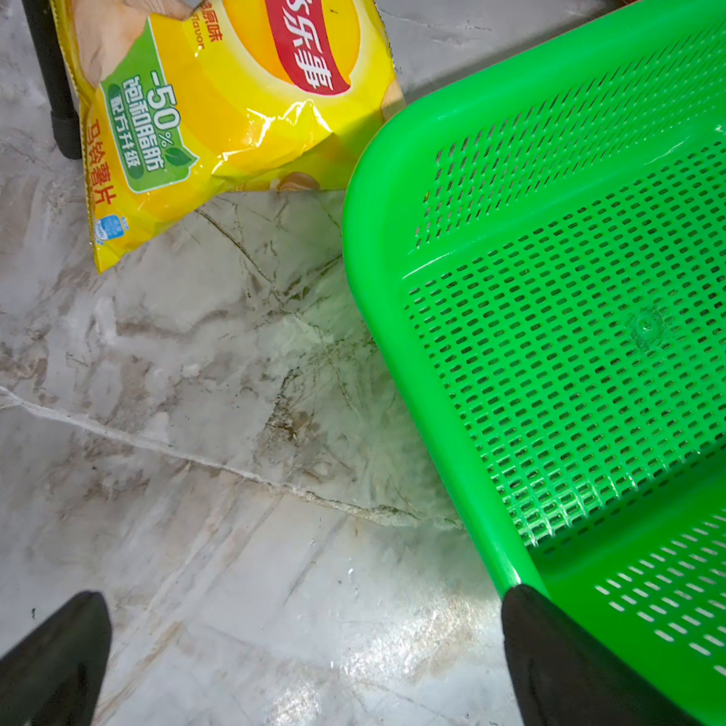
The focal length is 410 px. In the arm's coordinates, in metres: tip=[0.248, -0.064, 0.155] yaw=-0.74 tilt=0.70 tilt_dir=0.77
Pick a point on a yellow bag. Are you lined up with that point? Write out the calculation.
Yellow bag: pixel (233, 95)
Spot straight below the gripper: (293, 530)
Error right in the picture ≈ -0.029 m
Error up in the picture ≈ 0.192 m
Picture right, in the arm's axes = (cos(yaw), sin(yaw)) = (cos(-0.74), sin(-0.74)) = (0.738, -0.674)
Picture up, in the arm's axes = (-sin(yaw), cos(yaw)) = (0.674, 0.738)
Move = error right × picture right + error up × picture up = -0.029 × (0.738, -0.674) + 0.192 × (0.674, 0.738) = (0.108, 0.161) m
New position = tip + move = (0.248, -0.064) + (0.108, 0.161) = (0.356, 0.097) m
Distance to move = √(0.108² + 0.161²) = 0.194 m
Lined up (within 0.02 m)? 0.194 ≥ 0.02, so no
